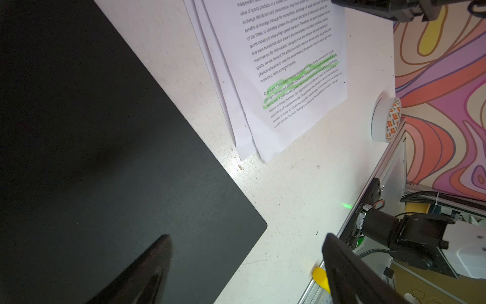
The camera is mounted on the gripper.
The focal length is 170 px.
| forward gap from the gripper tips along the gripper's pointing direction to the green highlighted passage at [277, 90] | 14 cm |
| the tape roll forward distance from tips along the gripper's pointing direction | 27 cm |
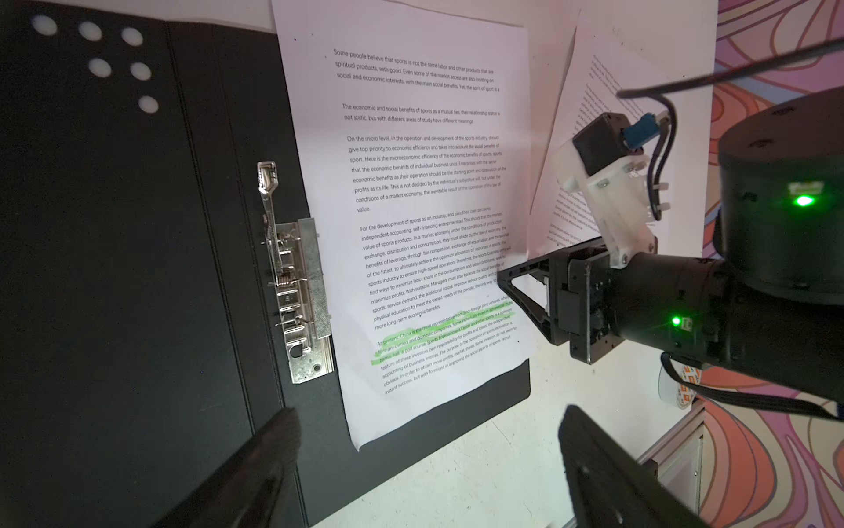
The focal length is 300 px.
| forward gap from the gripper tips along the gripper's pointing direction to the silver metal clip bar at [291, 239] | 11 cm |
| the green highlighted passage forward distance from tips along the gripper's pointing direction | 12 cm |
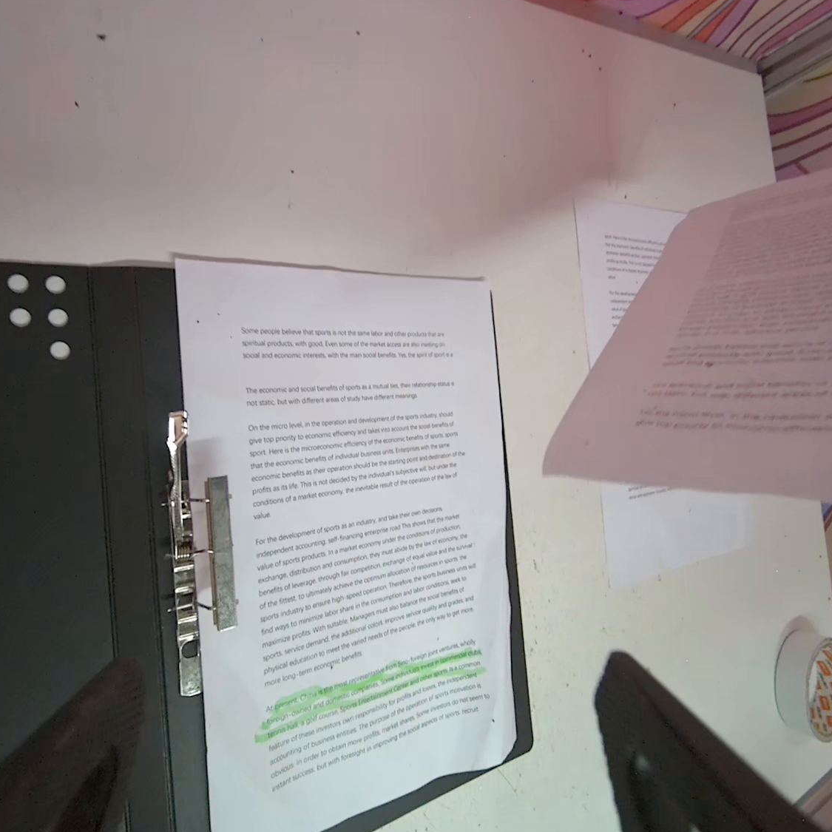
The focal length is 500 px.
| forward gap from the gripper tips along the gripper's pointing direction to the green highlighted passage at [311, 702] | 12 cm |
